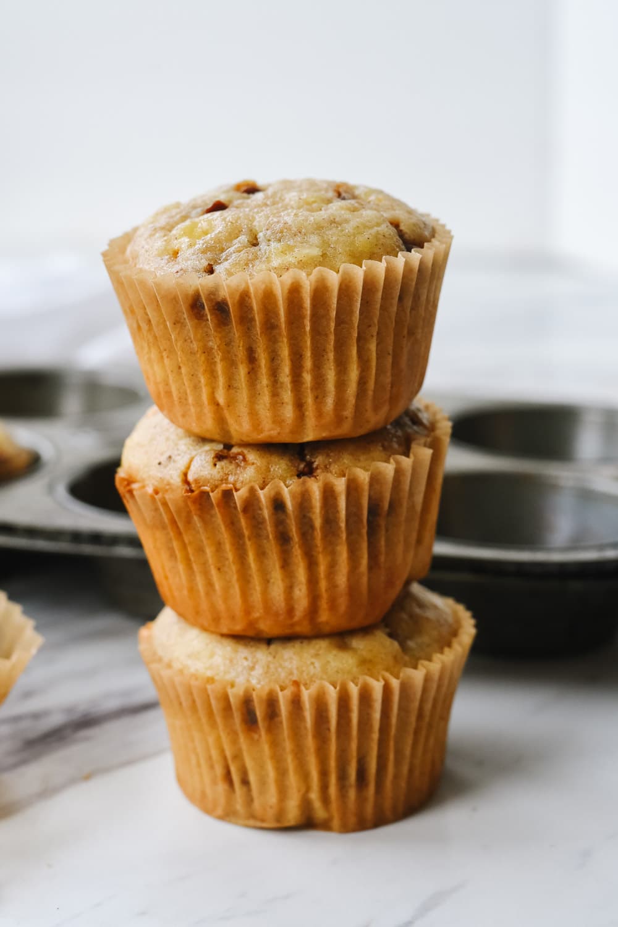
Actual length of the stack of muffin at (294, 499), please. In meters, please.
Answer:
about 0.134 m
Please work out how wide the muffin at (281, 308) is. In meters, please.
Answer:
about 0.063 m
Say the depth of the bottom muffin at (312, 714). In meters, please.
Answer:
about 0.352 m
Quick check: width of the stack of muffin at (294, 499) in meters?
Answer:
about 0.064 m
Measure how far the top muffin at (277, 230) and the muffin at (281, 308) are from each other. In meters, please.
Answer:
about 0.019 m
